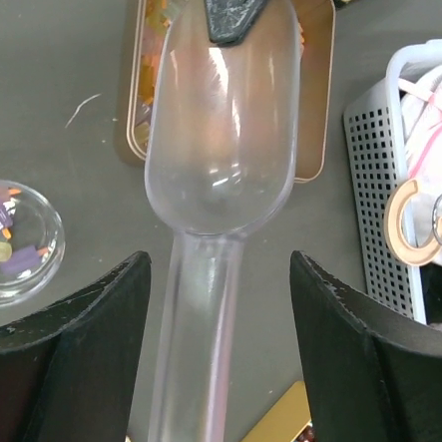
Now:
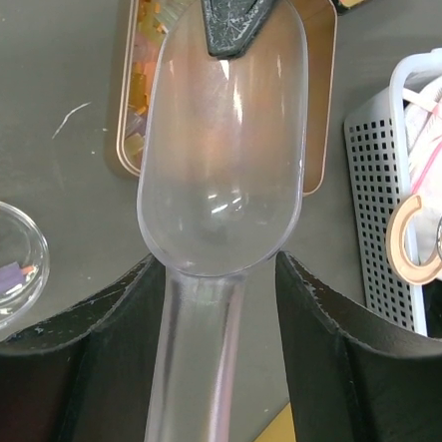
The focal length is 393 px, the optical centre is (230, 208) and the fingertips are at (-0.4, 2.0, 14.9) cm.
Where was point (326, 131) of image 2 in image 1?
[326, 120]
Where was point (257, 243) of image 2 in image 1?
[255, 209]
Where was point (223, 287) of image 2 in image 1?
[223, 246]
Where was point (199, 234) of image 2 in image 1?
[201, 204]
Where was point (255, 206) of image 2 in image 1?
[253, 179]
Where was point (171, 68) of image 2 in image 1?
[174, 55]
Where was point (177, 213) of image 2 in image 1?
[181, 186]
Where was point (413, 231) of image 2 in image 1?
[410, 215]
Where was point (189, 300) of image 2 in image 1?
[191, 259]
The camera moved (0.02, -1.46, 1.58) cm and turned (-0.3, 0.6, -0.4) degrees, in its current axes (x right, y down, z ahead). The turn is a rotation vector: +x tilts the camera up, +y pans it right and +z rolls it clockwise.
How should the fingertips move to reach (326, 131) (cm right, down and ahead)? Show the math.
Match in image 1: (326, 120)
Lens distortion: small
Without the rotation = (326, 120) rotated by (0.3, -0.6, 0.4) degrees = (322, 119)
Shift in y = 119 − 131 = -12 px
Pixels from centre = 119 − 208 = -89 px
Depth = (focal length × move down − pixels from centre × move ahead) / shift = (393 × (-1.46) − (-89) × 1.58) / (-12) = (-573.78 − (-140.62)) / (-12) = -433.16 / (-12) = 36.1 cm
Right of the camera ≈ 8.9 cm
Down from the camera ≈ -7.2 cm
From the fingertips = (right, down, depth) − fingertips = (8.9, -7.2, 36.1) − (-0.4, 2.0, 14.9) = (9.3, -9.2, 21.2) cm
Is that point where the fingertips would close? no
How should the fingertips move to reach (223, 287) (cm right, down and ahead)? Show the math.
Match in image 1: (223, 246)
Lens distortion: small
Without the rotation = (223, 246) rotated by (0.3, -0.6, 0.4) degrees = (219, 244)
Shift in y = 244 − 287 = -43 px
Pixels from centre = 244 − 208 = 36 px
Depth = (focal length × move down − pixels from centre × move ahead) / shift = (393 × (-1.46) − 36 × 1.58) / (-43) = (-573.78 − 56.88) / (-43) = -630.66 / (-43) = 14.7 cm
Right of the camera = (x − centre x) × depth / focal length = (223 − 230) × 14.7 / 393 = -0.3 cm
Down from the camera = (y − centre y) × depth / focal length = (287 − 208) × 14.7 / 393 = 3.0 cm
From the fingertips = (right, down, depth) − fingertips = (-0.3, 3.0, 14.7) − (-0.4, 2.0, 14.9) = (0.1, 1.0, -0.2) cm
Is that point where the fingertips would close? yes
